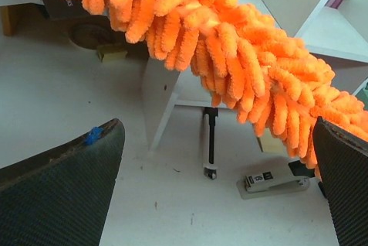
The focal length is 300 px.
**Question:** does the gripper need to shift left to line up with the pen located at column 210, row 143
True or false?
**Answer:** True.

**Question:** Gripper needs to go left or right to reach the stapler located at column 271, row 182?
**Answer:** Right.

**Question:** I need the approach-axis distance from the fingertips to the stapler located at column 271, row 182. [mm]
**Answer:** 115 mm.

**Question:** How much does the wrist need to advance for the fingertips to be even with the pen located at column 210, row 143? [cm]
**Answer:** 18.6 cm.

